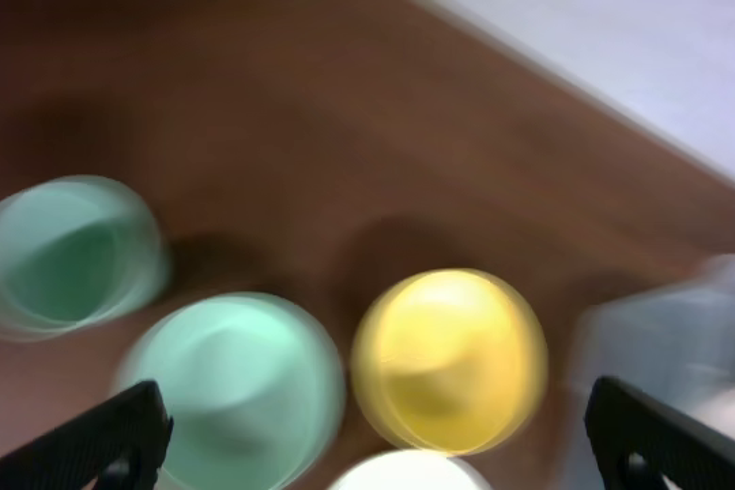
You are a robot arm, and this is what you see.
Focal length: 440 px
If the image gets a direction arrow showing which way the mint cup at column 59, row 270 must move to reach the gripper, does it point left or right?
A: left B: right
B: right

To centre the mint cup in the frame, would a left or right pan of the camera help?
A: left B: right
A: left

